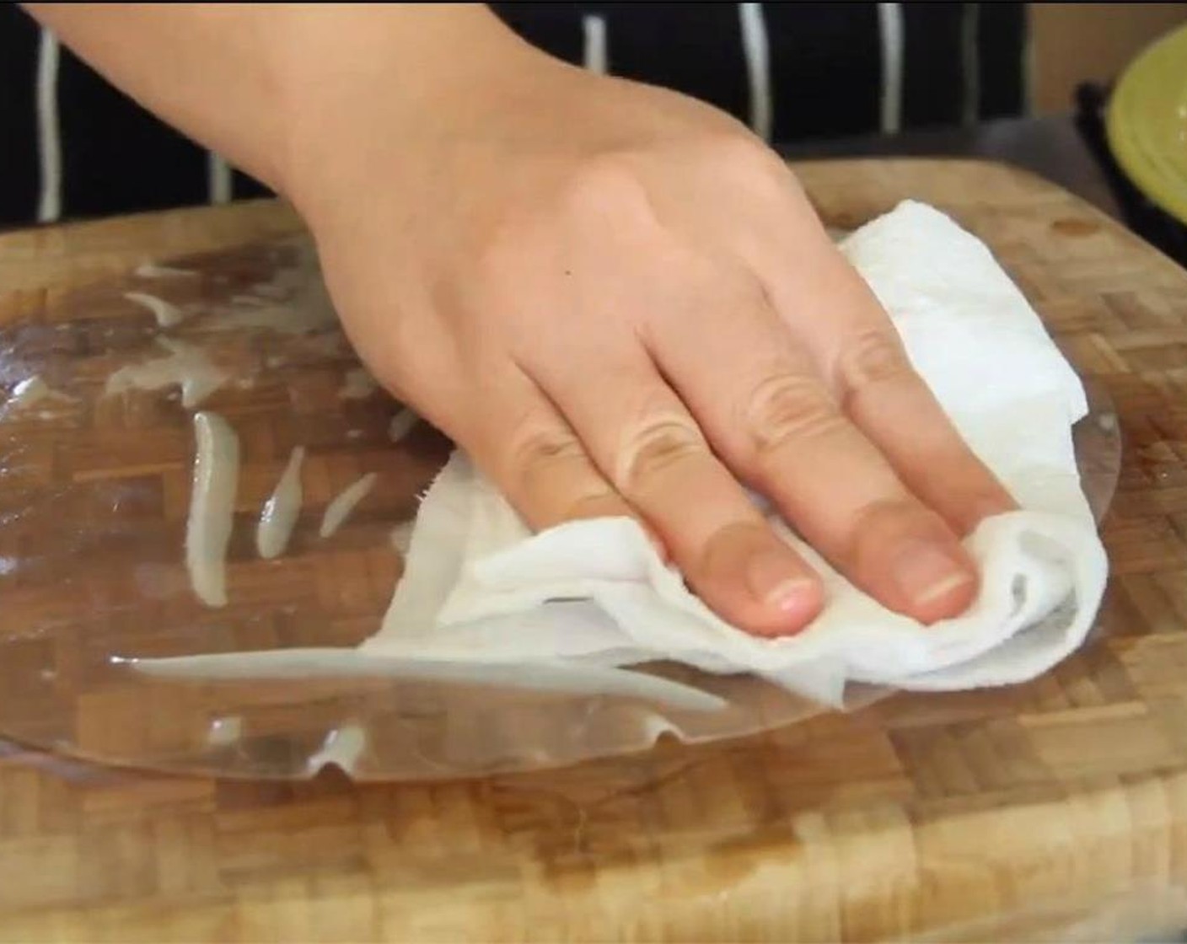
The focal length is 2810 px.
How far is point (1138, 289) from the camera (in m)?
0.717
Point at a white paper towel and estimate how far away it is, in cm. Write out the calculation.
Location: (854, 630)
Edge pixels: (361, 647), (1085, 410)
Size in pixels = √((1085 - 361)² + (647 - 410)²) = 762 px
Physical size ≈ 15.5 cm
Distance = focal length × physical size / size in pixels = 2810 × 15.5 / 762 = 57.2 cm
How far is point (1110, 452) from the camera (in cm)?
63.9
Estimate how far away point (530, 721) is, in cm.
55.6
